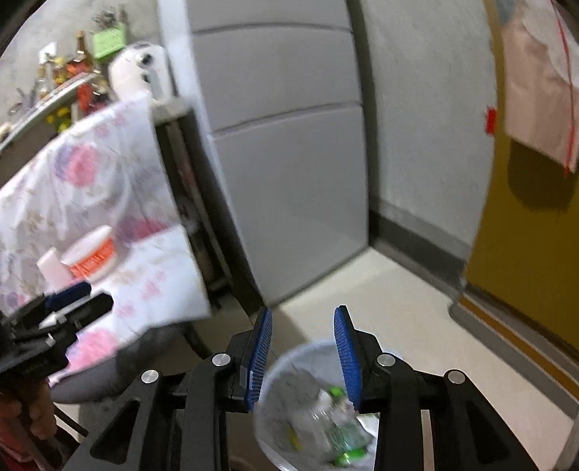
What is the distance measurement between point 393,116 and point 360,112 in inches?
4.82

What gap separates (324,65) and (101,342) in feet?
2.612

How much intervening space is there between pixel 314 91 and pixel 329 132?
5.35 inches

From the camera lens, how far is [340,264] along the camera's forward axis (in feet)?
3.136

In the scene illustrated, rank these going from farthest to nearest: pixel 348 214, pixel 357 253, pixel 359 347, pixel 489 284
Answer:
pixel 357 253 → pixel 348 214 → pixel 489 284 → pixel 359 347

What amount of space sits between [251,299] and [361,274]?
0.433 metres

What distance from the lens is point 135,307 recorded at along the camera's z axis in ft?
0.922

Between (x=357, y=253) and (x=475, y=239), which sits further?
(x=357, y=253)

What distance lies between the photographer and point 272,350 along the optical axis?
0.698 metres

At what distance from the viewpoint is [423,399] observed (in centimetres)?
5.4

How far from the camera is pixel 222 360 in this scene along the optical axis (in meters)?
0.074

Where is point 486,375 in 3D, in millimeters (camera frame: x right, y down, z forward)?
(583, 400, 436)

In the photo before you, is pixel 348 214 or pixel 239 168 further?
pixel 348 214

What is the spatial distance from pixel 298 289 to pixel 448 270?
0.582m

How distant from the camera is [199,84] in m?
0.436

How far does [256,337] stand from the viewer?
9.0 centimetres

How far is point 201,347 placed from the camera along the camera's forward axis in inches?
11.16

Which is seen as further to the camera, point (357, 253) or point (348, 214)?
point (357, 253)

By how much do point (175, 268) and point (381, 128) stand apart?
2.624ft

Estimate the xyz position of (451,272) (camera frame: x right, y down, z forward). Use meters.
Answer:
(0.606, 0.128, 0.750)

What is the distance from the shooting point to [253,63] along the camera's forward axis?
1.545 feet

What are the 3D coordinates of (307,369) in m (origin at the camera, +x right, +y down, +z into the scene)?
(0.032, 0.250, 0.401)

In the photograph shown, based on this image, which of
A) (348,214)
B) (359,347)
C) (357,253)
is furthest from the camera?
(357,253)
